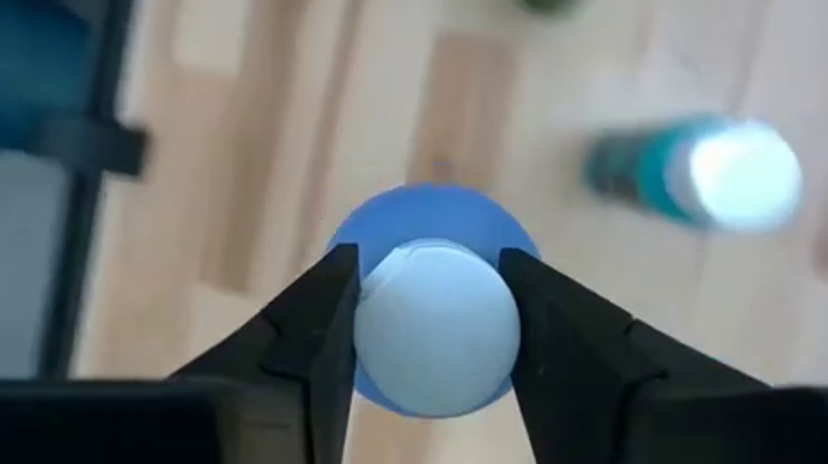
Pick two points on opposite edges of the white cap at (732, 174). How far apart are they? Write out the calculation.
True size ≈ 2.8 cm
Edges: (717, 133), (754, 231)
Apparent size = √((754 − 717)² + (231 − 133)²) = 105 px
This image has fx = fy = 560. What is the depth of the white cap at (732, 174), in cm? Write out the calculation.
Distance from the camera = focal length × true size / apparent size = 560 × 2.8 / 105 = 14.9 cm
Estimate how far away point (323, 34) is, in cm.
25.6
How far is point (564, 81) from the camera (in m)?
0.245
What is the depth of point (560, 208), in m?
0.247
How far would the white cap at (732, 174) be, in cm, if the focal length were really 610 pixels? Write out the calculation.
Distance from the camera = focal length × true size / apparent size = 610 × 2.8 / 105 = 16.3 cm
